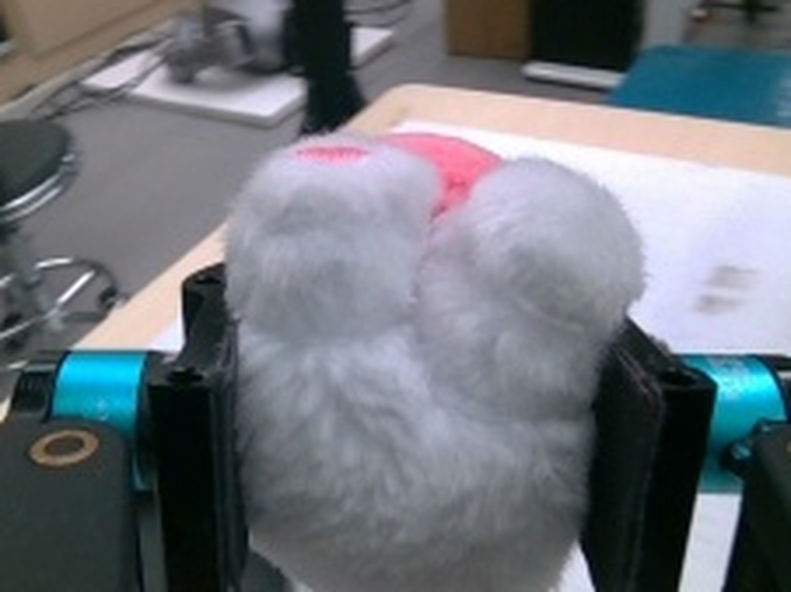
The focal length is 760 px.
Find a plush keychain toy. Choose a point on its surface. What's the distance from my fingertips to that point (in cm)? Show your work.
Where the fingertips would meet: at (387, 333), depth ≈ 11.4 cm
Plush keychain toy: at (435, 390), depth ≈ 7.9 cm
Ahead = object depth - fingertip depth = 7.9 - 11.4 = -3.5 cm
Right of the fingertips ≈ 0.2 cm
Down from the fingertips ≈ 0.4 cm
Total distance = √(ahead² + right² + down²) = √((-3.5)² + 0.2² + 0.4²) = 3.5 cm
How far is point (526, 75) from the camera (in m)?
2.256
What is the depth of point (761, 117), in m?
1.339
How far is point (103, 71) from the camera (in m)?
2.714
